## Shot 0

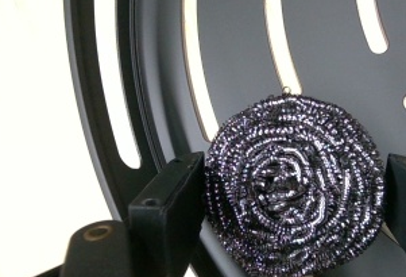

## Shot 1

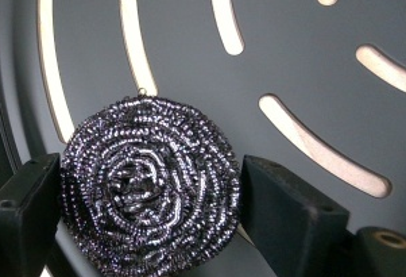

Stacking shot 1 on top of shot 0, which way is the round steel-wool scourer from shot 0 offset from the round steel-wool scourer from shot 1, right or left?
Right.
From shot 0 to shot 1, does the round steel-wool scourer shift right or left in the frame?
Left.
